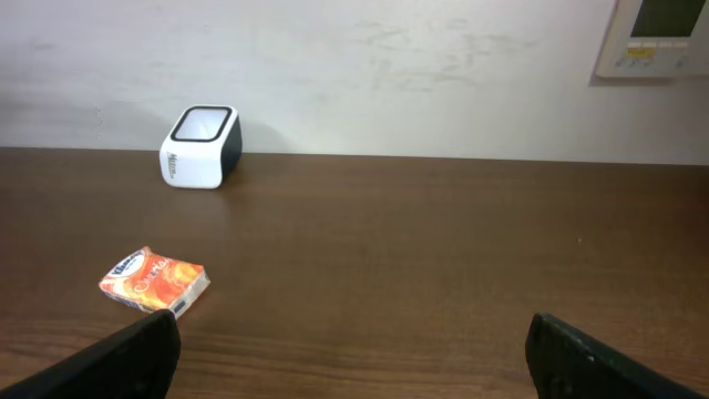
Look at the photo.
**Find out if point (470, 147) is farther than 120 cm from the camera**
no

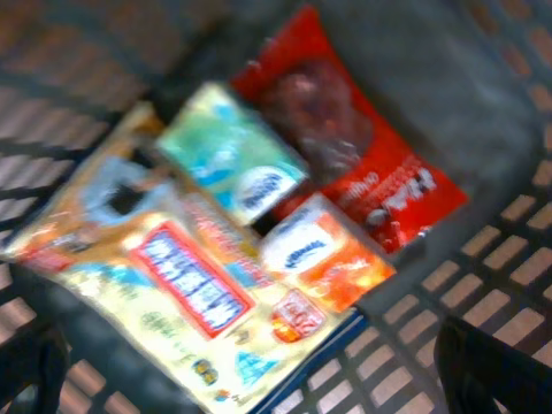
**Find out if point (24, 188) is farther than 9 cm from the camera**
yes

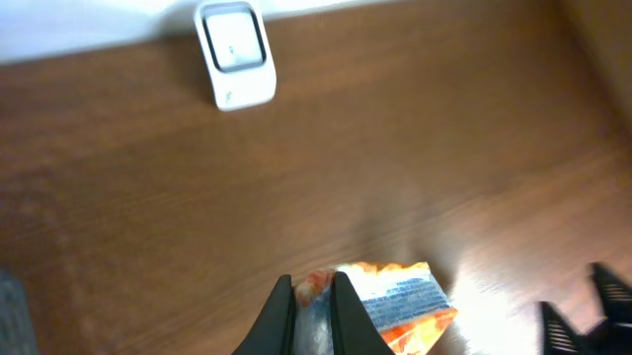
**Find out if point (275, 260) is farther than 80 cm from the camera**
no

